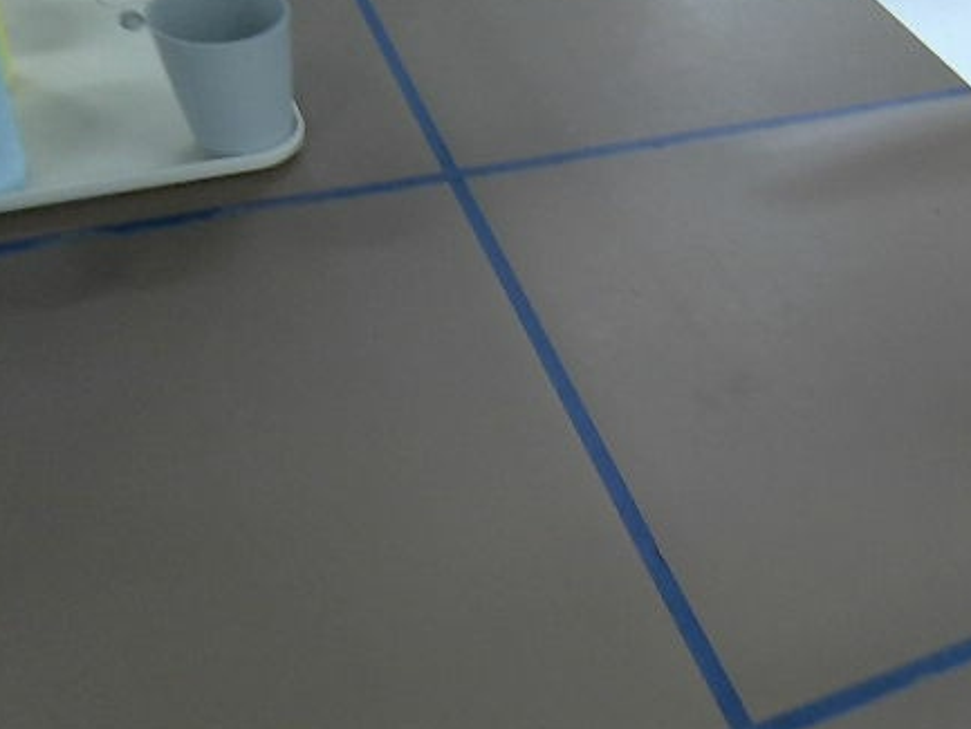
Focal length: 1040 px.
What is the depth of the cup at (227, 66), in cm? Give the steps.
Physical span ≈ 6.8 cm
Opposite edges: (166, 73), (291, 59)
Span in the image = √((291 − 166)² + (73 − 59)²) = 126 px
Distance = focal length × physical span ÷ span in the image = 1040 × 6.8 ÷ 126 = 56.1 cm
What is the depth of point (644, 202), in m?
0.64
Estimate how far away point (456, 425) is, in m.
0.51
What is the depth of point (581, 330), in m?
0.56
